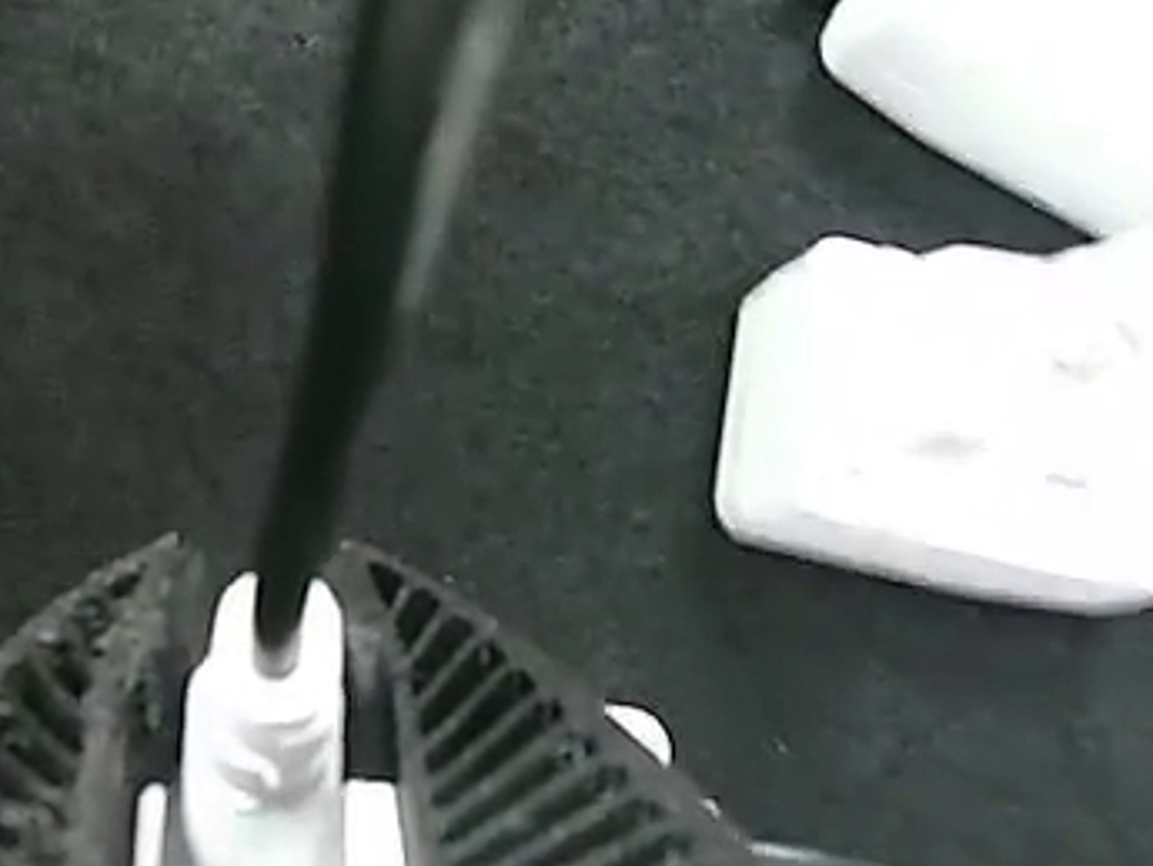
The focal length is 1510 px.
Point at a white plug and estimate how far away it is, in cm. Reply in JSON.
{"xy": [980, 422], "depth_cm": 14.1}
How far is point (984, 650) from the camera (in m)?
0.170
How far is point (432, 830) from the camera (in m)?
0.100
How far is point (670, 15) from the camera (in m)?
0.181
